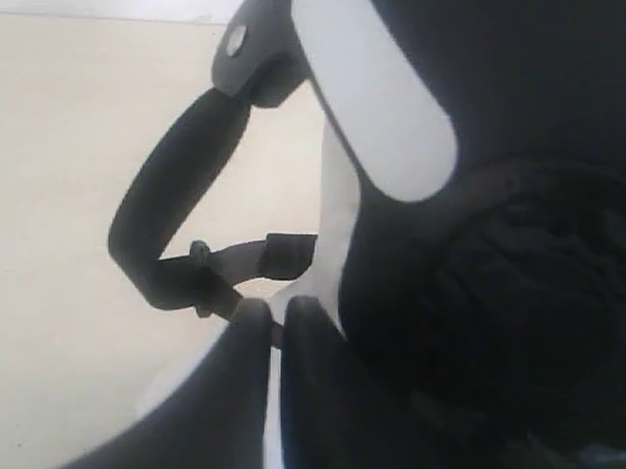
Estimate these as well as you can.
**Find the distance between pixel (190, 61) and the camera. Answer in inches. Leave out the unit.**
23.7

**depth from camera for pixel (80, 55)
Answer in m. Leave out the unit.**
0.547

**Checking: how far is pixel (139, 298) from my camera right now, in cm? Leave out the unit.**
42.5

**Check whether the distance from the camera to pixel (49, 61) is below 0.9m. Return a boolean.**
true

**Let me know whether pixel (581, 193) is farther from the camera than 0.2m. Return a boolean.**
false

